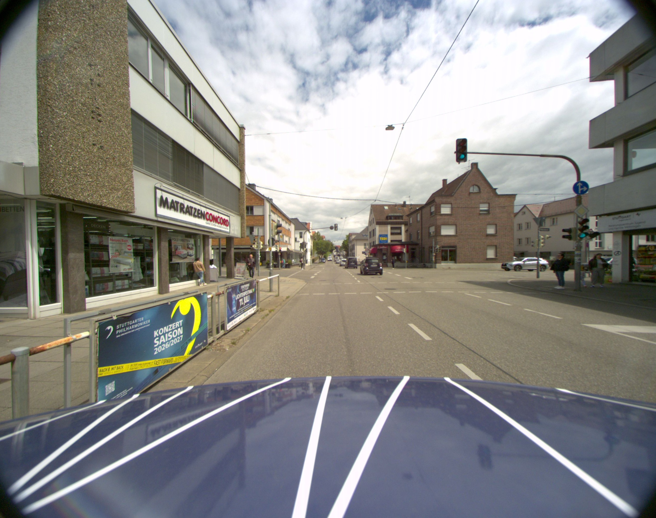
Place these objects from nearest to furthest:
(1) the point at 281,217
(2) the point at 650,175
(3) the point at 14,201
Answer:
1. (3) the point at 14,201
2. (2) the point at 650,175
3. (1) the point at 281,217

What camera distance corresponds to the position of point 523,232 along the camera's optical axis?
1578 inches

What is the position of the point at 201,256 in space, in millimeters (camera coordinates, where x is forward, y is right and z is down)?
(12414, -6884, -271)

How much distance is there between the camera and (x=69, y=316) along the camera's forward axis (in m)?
5.99

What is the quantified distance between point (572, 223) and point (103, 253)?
48.2 m

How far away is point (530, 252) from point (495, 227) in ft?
44.2

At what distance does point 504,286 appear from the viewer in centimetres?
1307

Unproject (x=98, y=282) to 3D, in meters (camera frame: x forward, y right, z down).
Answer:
(7.69, -7.71, 0.69)

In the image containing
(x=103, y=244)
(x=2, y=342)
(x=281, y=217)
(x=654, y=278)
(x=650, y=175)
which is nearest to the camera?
(x=2, y=342)

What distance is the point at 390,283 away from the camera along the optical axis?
1483 cm

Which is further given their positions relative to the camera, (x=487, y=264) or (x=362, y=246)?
(x=362, y=246)

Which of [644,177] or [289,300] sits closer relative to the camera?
[289,300]

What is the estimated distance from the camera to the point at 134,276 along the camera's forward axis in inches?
370

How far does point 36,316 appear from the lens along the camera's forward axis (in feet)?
18.1

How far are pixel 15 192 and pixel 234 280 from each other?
11.0 meters

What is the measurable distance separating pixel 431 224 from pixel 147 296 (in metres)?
33.8

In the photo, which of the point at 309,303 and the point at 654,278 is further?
the point at 654,278

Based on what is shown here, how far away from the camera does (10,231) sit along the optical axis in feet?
17.7

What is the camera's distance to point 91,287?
7465mm

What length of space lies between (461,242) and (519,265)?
7.04 meters

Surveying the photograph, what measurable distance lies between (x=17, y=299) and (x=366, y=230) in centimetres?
7711

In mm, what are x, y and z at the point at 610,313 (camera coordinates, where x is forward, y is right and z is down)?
(6745, 8245, 1511)

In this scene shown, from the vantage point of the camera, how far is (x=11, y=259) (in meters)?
5.41
